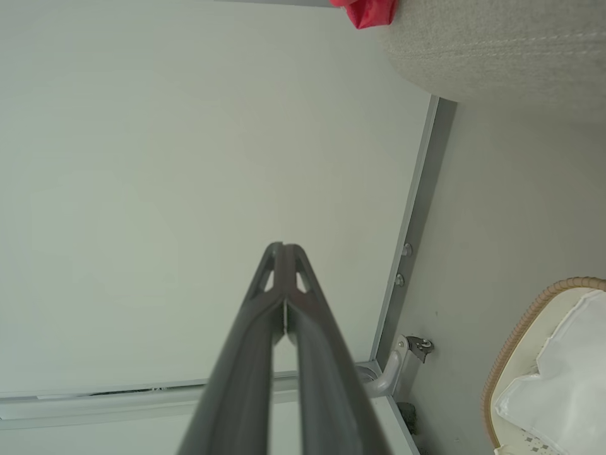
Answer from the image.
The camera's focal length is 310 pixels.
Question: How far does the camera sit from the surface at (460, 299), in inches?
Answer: 28.3 inches

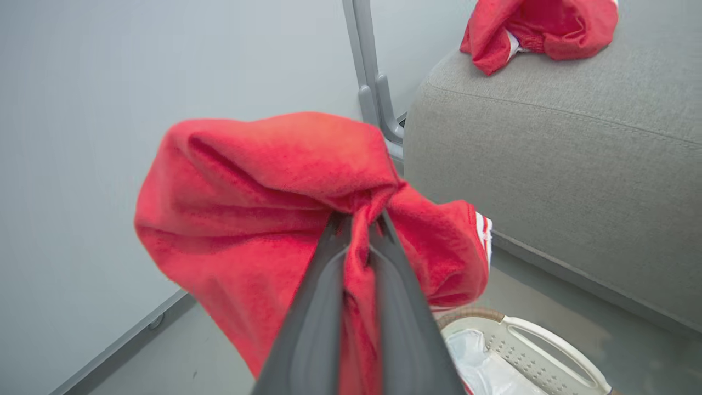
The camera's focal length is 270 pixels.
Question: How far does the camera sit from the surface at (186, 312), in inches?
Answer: 22.7 inches

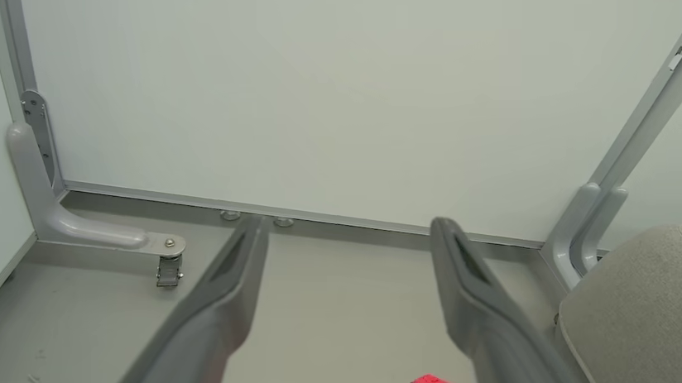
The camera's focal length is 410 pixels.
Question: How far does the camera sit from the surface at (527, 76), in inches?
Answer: 25.3 inches

